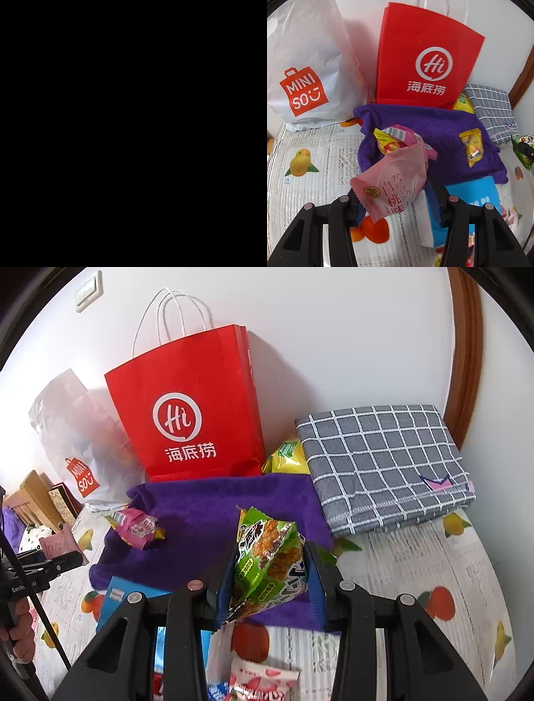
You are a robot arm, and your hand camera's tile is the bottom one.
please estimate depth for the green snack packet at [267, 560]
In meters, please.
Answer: 0.086
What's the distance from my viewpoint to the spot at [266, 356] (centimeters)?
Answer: 30.6
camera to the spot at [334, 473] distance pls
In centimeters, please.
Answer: 29.5
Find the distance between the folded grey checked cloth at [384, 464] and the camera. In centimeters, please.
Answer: 30.9
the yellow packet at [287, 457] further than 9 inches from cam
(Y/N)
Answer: Y
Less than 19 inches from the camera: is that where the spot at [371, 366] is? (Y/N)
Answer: Y
